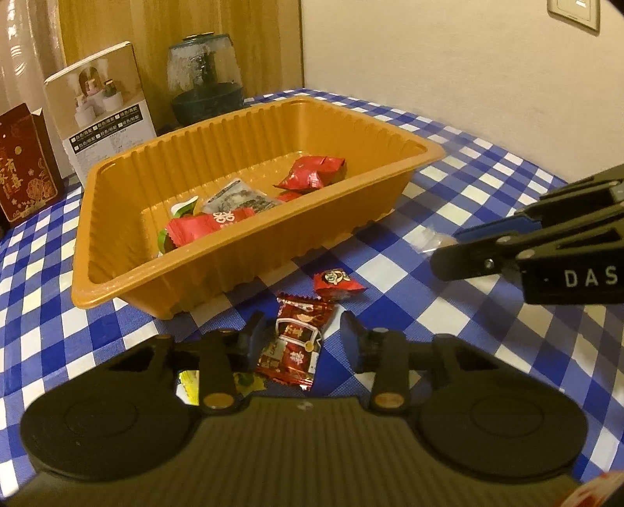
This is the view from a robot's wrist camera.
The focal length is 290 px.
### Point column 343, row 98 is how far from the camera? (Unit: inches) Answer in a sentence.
Point column 343, row 98 lies at roughly 21 inches from the camera.

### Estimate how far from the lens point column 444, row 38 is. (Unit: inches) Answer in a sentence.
Seen from the camera, point column 444, row 38 lies at a depth of 13 inches.

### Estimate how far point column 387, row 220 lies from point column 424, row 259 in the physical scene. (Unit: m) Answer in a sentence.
The vector from point column 424, row 259 to point column 387, row 220 has a length of 0.05 metres.

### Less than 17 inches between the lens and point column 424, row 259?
yes

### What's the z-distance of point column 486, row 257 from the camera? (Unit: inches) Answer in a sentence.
Along the camera's viewing axis, point column 486, row 257 is 5 inches out.

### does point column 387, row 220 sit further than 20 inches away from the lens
no

